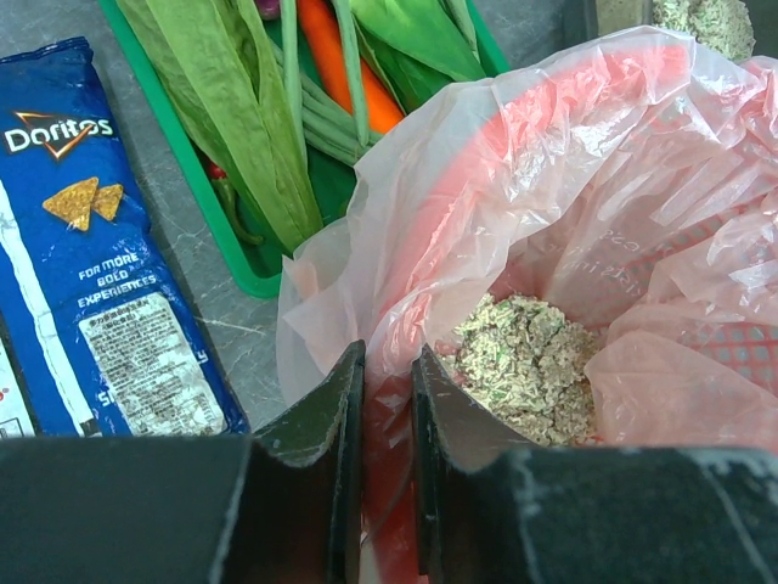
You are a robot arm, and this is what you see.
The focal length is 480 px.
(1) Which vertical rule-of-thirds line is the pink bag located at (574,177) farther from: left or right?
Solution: Left
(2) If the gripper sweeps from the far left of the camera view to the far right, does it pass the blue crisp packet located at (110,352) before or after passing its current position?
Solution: Before
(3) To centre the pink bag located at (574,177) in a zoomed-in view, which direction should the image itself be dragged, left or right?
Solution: Left
